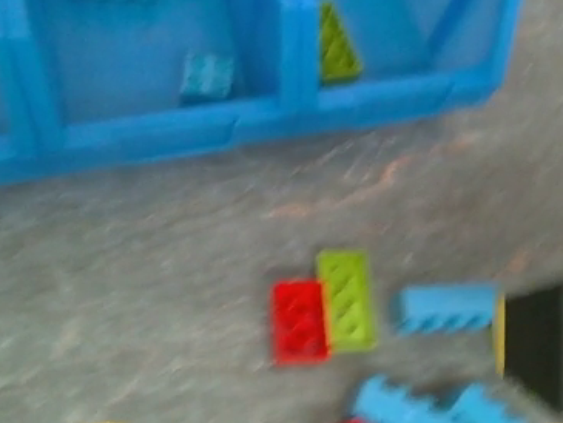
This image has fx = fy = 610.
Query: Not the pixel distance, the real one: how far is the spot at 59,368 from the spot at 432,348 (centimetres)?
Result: 23.1cm
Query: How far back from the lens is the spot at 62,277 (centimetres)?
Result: 37.7cm
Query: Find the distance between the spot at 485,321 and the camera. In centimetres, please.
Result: 38.0cm
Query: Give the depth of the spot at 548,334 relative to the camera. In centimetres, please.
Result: 23.9cm
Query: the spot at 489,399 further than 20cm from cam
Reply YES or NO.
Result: YES
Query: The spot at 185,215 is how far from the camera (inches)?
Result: 15.9in
